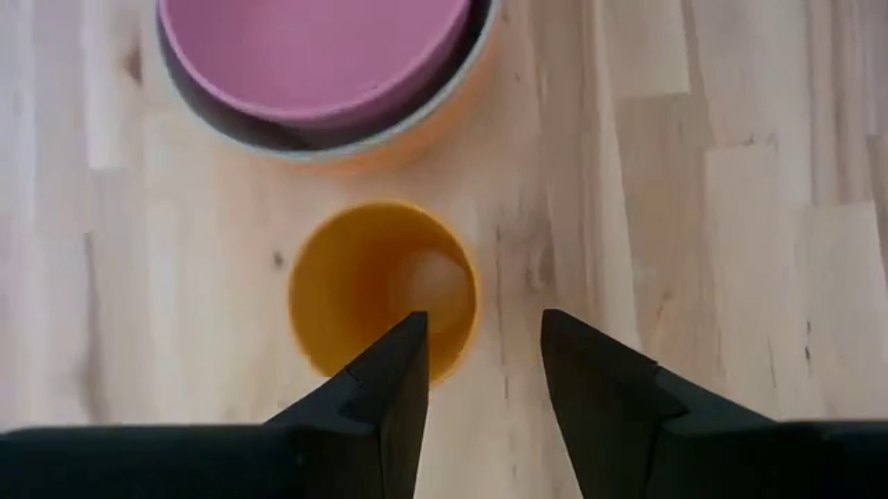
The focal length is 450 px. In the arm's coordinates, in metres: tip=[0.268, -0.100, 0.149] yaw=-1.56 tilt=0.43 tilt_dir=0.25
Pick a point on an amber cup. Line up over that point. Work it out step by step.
Amber cup: pixel (382, 289)
Where the gripper would land: (494, 303)
Gap right in the image ≈ -0.067 m
Gap up in the image ≈ 0.010 m
Image right, in the arm's axes = (cos(yaw), sin(yaw)) = (cos(-1.56), sin(-1.56)) = (0.011, -1.000)
Image up, in the arm's axes = (-sin(yaw), cos(yaw)) = (1.000, 0.011)
Move = gap right × image right + gap up × image up = -0.067 × (0.011, -1.000) + 0.010 × (1.000, 0.011) = (0.009, 0.067) m
Goal = tip + move = (0.268, -0.100) + (0.009, 0.067) = (0.277, -0.033) m
Distance to move = √(0.009² + 0.067²) = 0.068 m
Already lined up (within 0.02 m)? 0.068 ≥ 0.02, so no
